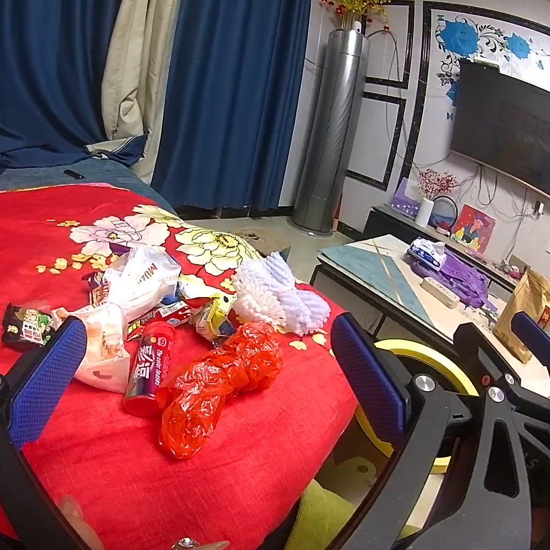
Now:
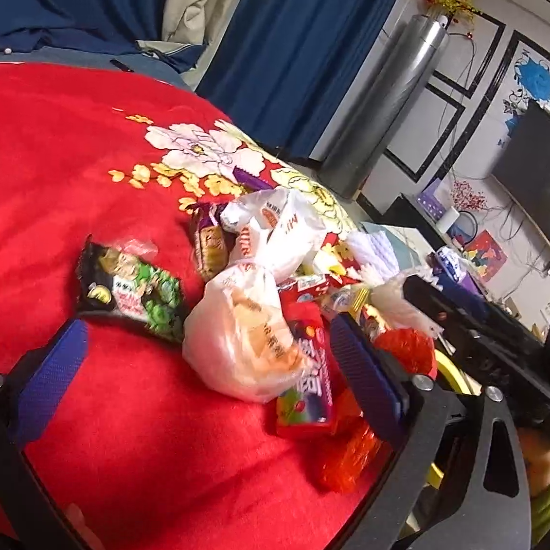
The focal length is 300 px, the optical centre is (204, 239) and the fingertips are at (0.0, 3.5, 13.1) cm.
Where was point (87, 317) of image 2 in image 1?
[8, 344]
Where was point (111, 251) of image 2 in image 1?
[21, 309]
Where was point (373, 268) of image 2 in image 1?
[260, 287]
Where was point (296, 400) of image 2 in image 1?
[131, 383]
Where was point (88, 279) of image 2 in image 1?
[7, 324]
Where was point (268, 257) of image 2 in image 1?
[118, 296]
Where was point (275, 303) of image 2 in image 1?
[115, 322]
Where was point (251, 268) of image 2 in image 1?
[103, 304]
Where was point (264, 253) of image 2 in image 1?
[115, 294]
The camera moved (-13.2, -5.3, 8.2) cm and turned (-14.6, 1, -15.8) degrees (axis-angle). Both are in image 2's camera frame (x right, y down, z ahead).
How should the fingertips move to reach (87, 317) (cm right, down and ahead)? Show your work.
Match in image 1: (8, 344)
Lens distortion: too large to triangulate
Estimated depth ≈ 14.5 cm
Right of the camera ≈ -6.2 cm
Down from the camera ≈ 4.1 cm
From the fingertips = (right, down, depth) - fingertips = (-6.2, 4.1, 14.5) - (0.0, 3.5, 13.1) = (-6.2, 0.6, 1.4) cm
If I closed now, would that point be between the fingertips? no
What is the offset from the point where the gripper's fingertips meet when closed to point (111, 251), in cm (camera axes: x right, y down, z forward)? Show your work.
Match in image 1: (21, 309)
Lens distortion: too large to triangulate
Estimated depth ≈ 16.5 cm
Right of the camera ≈ -5.3 cm
Down from the camera ≈ 0.7 cm
From the fingertips = (right, down, depth) - fingertips = (-5.3, 0.7, 16.5) - (0.0, 3.5, 13.1) = (-5.3, -2.8, 3.4) cm
If I closed now, would that point be between the fingertips? no
